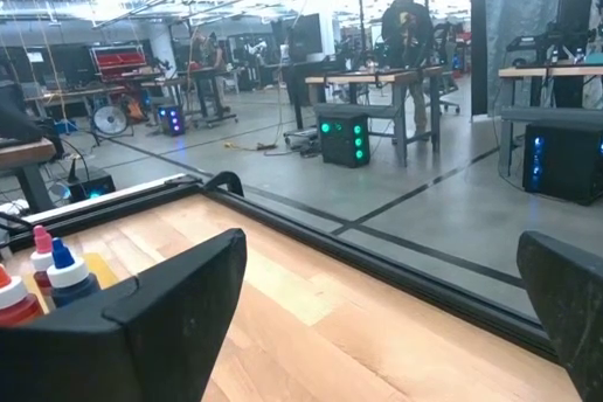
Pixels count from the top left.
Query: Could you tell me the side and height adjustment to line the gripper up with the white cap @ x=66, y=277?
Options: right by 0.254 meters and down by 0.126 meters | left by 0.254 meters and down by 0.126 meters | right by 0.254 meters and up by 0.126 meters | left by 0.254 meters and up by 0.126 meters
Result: left by 0.254 meters and down by 0.126 meters
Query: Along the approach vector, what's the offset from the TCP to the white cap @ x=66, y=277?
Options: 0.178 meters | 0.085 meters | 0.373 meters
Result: 0.178 meters
